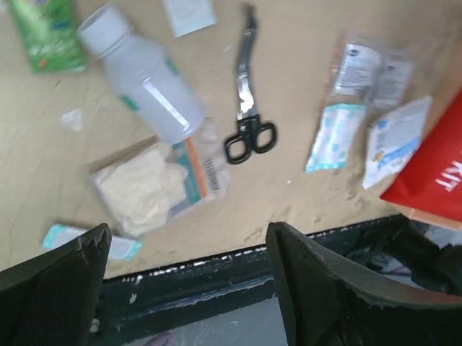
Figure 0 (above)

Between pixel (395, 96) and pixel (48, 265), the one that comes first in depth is pixel (48, 265).
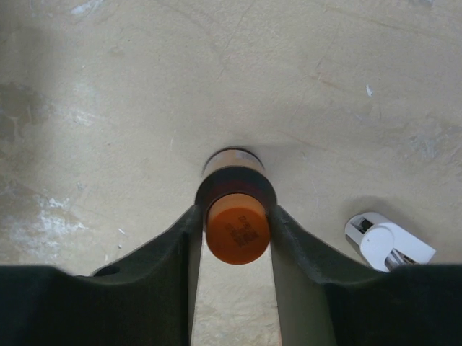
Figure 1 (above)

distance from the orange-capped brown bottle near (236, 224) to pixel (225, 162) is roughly 54 mm
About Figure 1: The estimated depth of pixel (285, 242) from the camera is 106 mm.
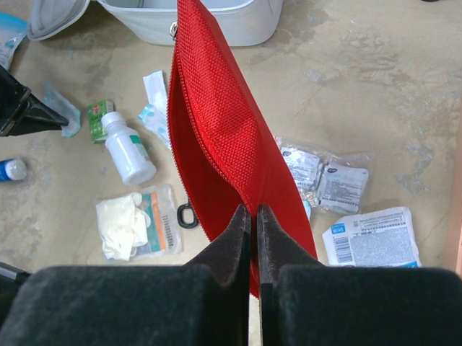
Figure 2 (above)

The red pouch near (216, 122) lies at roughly 131 mm from the camera.
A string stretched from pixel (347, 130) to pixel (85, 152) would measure 384 mm.
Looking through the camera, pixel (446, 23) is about 343 mm away.
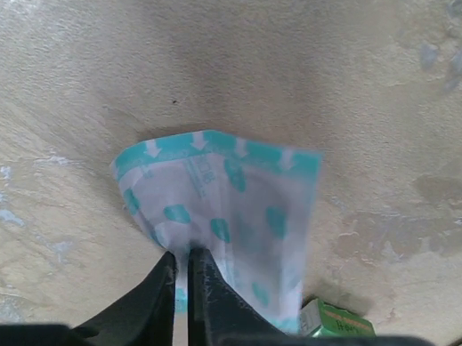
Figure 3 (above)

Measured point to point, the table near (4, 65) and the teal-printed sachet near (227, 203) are 79 mm apart.
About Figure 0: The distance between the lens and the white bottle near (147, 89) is 204 mm.
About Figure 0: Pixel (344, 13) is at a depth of 304 mm.
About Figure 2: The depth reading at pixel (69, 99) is 517 mm.
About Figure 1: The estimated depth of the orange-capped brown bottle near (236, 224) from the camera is 130 mm.
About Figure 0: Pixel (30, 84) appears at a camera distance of 206 mm.
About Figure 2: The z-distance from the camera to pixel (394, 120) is 351 mm.
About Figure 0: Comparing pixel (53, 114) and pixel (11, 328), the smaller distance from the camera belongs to pixel (11, 328).
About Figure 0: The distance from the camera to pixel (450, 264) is 480 mm.
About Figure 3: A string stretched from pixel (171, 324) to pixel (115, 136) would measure 62 mm.
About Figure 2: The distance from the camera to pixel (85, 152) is 496 mm.
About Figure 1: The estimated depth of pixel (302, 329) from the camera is 81 mm.
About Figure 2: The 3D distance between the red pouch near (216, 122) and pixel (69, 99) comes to 467 mm.
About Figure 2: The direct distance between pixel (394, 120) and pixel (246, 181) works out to 296 mm.
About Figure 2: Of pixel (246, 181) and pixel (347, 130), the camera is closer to pixel (246, 181).
